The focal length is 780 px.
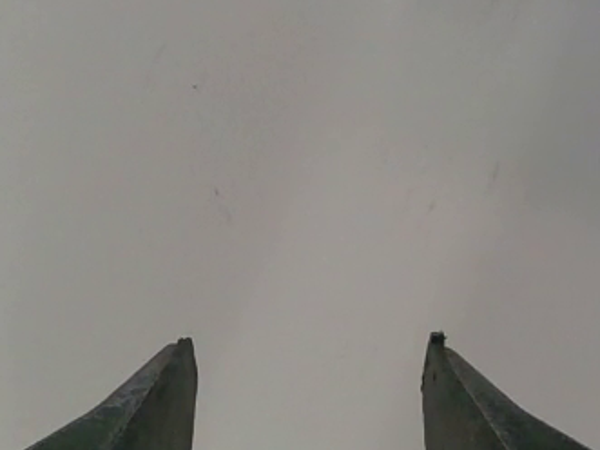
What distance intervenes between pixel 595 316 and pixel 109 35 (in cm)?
16.7

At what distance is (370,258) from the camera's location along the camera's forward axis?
234 mm

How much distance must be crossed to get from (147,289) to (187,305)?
13 mm

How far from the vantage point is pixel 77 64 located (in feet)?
0.774

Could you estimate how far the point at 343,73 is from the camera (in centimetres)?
23.3

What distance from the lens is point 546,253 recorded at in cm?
23.2

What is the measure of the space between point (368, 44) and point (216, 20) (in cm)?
4.5

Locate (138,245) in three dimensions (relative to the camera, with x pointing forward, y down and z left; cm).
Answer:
(23.7, 0.7, 4.8)

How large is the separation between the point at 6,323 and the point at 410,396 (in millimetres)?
125

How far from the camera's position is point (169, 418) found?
0.117 m

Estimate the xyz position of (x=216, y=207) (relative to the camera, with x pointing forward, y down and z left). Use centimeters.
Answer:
(23.5, -0.5, 2.5)

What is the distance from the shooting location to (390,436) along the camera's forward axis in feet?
0.772

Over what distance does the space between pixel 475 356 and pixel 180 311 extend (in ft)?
0.297

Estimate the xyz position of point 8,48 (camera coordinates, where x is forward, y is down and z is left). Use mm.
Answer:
(237, -52, 86)

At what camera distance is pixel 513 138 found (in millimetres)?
231

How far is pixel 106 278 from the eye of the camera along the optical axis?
0.237 m

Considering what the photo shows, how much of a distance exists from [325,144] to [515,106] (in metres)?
0.057

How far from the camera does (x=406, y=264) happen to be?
234mm
